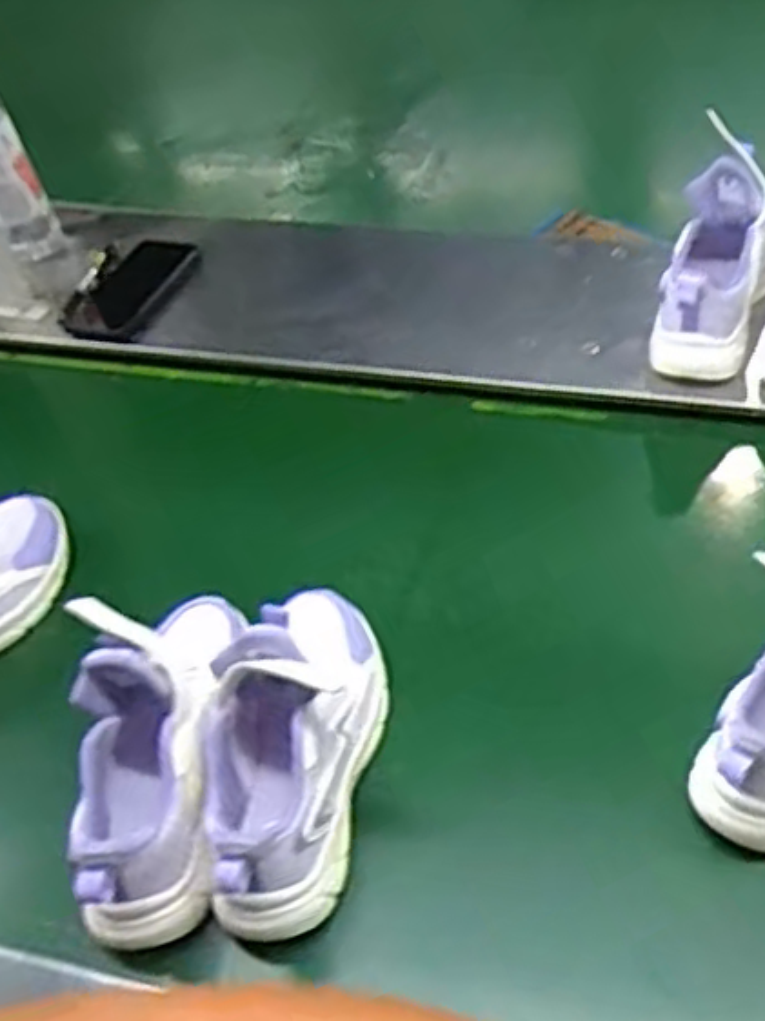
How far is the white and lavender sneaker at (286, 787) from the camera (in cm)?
69.5
